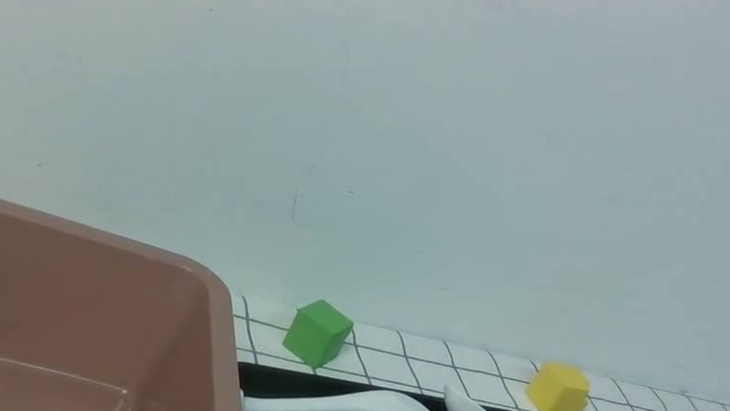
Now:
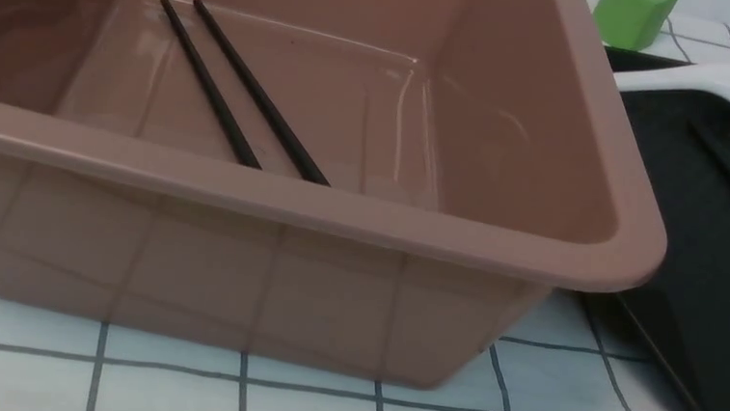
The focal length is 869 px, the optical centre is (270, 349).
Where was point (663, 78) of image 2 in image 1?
[332, 403]
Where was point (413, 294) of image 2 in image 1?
out of view
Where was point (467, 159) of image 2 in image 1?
out of view
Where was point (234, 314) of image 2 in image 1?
out of view
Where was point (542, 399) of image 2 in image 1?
out of view
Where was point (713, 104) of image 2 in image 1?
out of view
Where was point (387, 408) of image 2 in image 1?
out of view
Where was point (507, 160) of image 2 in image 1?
out of view
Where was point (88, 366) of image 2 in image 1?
out of view
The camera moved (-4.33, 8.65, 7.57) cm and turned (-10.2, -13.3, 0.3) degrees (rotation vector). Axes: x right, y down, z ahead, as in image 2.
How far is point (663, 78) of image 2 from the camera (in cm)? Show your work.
Same point in image 1: (332, 403)
Lens distortion: small
With the camera's turn undone = (332, 403) rotated by (10.2, 13.3, -0.3) degrees = (543, 245)
Shift in y = 245 - 78 = 167 px
Pixels from centre = 245 - 349 = -104 px
Depth = (focal length × move down - pixels from centre × move ahead) / shift = (869 × 8.65 - (-104) × 7.57) / 167 = (7516.85 - (-787.28)) / 167 = 8304.13 / 167 = 49.7 cm
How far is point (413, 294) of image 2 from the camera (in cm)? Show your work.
Same point in image 1: out of view, so can't triangulate
Estimated depth ≈ 25.7 cm
